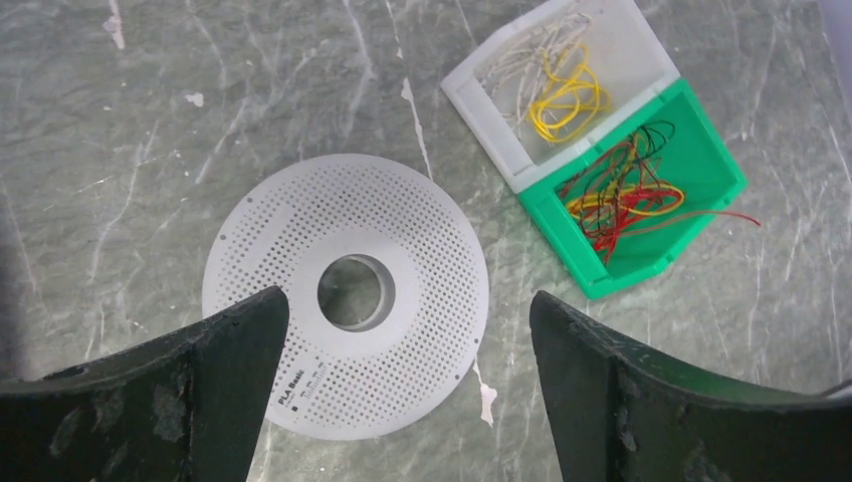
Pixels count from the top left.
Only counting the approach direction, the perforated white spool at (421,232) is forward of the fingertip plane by 5.1 in.
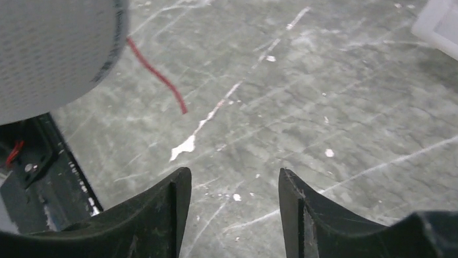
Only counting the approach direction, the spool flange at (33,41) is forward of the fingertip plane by 0.9 in.
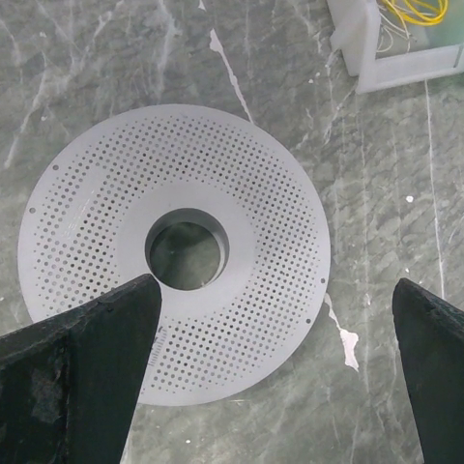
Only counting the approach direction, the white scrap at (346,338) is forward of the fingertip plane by 3.2 in.
